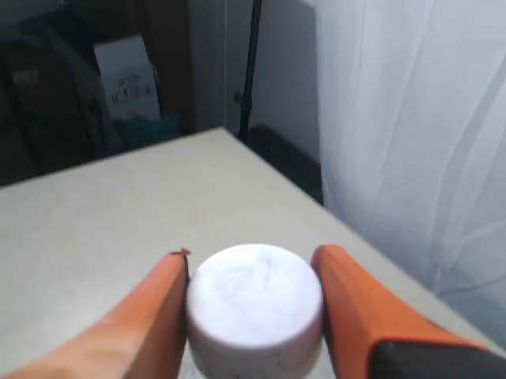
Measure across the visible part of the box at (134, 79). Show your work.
True size ≈ 21.4 cm
Edge pixels: (103, 87), (156, 75)
Size in the image = √((156 − 103)² + (87 − 75)²) = 54 px
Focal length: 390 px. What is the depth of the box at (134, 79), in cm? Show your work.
Distance = focal length × true size / size in the image = 390 × 21.4 / 54 = 154.6 cm
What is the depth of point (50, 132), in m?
1.63
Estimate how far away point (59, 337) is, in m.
0.51
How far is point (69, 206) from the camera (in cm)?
70.3
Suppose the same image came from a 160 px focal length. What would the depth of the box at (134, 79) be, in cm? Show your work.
Distance = focal length × true size / size in the image = 160 × 21.4 / 54 = 63.4 cm
